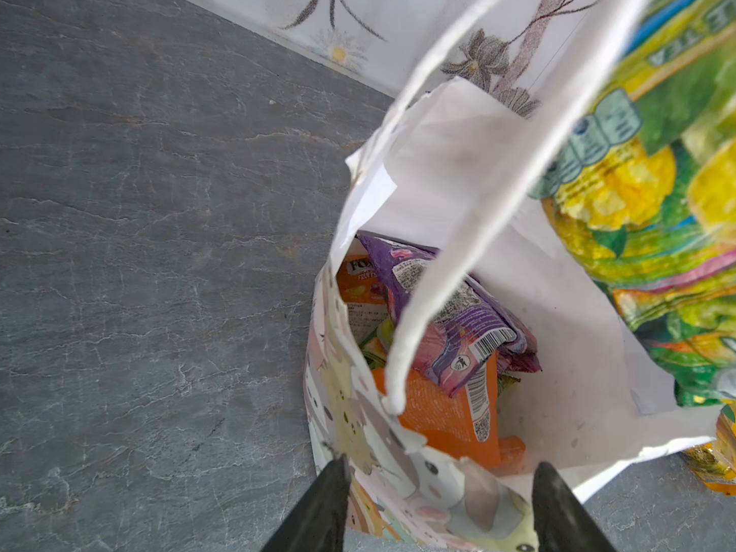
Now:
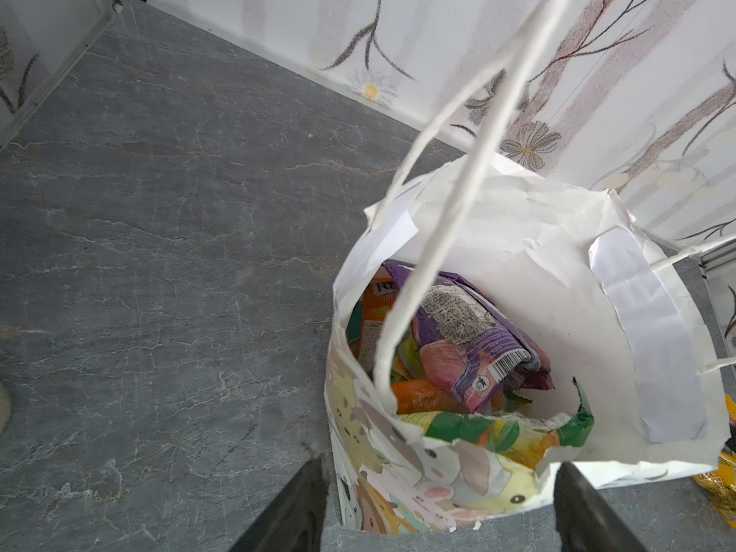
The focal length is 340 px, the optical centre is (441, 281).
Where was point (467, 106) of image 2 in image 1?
[444, 71]
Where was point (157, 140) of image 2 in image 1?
[90, 105]
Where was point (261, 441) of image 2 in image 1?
[229, 437]
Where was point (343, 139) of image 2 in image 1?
[309, 107]
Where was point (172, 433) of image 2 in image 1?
[126, 434]
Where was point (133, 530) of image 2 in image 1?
[85, 543]
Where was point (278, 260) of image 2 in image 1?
[240, 241]
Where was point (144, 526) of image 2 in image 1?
[98, 537]
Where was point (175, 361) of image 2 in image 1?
[125, 355]
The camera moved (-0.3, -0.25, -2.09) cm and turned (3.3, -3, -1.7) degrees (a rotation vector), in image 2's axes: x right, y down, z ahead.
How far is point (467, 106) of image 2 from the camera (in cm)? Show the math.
Same point in image 1: (444, 71)
Lens distortion: small, but non-square pixels can throw off triangulation
Depth by eye ≈ 55.7 cm
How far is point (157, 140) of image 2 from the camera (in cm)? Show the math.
Same point in image 1: (90, 105)
Lens distortion: small, but non-square pixels can throw off triangulation
Depth by eye ≈ 36.0 cm
